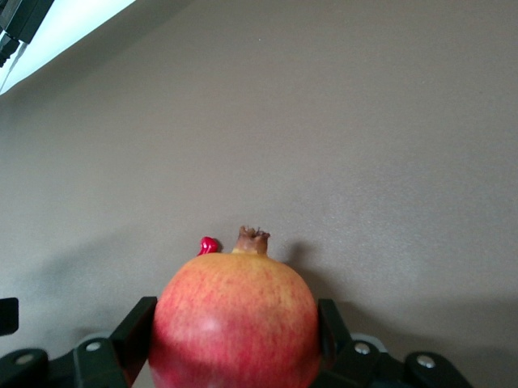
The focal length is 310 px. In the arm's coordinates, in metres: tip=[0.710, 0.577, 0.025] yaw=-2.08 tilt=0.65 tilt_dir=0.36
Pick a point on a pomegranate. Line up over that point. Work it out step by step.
Pomegranate: pixel (236, 319)
Where the gripper would land: (240, 309)
Error right in the picture ≈ 0.029 m
Error up in the picture ≈ 0.000 m
Picture right, in the arm's axes = (cos(yaw), sin(yaw)) = (cos(-2.08), sin(-2.08)) = (-0.487, -0.873)
Picture up, in the arm's axes = (-sin(yaw), cos(yaw)) = (0.873, -0.487)
Move = error right × picture right + error up × picture up = 0.029 × (-0.487, -0.873) + 0.000 × (0.873, -0.487) = (-0.014, -0.025) m
New position = tip + move = (0.710, 0.577) + (-0.014, -0.025) = (0.696, 0.552) m
Distance to move = √((-0.014)² + (-0.025)²) = 0.029 m
Lined up before the move (within 0.02 m)? 0.029 ≥ 0.02, so no
